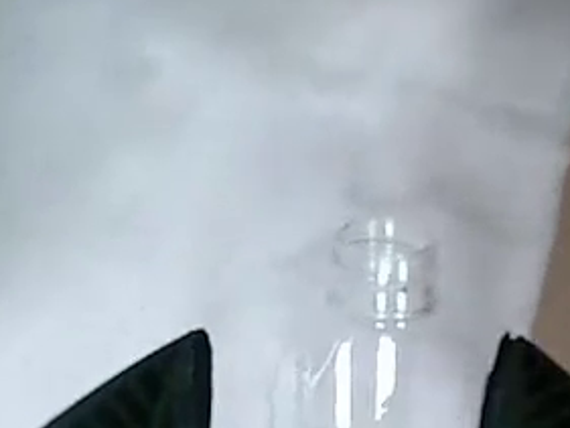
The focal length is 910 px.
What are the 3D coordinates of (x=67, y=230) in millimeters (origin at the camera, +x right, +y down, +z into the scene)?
(-42, 3, 178)

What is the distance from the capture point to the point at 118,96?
0.564 ft

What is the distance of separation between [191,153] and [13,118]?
33mm

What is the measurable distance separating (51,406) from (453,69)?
0.106m

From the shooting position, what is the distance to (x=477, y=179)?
0.618ft

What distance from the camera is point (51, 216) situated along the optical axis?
0.578 ft

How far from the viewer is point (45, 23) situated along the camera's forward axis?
0.544 ft

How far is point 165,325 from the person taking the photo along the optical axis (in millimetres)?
186

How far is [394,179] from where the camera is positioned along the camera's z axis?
185mm

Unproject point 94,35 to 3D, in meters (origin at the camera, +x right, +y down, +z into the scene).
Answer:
(-0.034, -0.032, 0.168)

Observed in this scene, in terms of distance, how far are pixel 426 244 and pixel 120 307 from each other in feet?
0.212

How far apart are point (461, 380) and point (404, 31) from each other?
7.8cm

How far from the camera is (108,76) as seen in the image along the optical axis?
171mm

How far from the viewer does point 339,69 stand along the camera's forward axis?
0.177 metres

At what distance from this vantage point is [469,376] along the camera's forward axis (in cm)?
20.3

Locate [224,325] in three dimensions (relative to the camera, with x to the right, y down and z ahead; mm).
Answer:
(-13, 23, 189)

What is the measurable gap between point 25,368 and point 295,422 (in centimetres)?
5.9

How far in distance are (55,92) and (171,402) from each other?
7.2cm
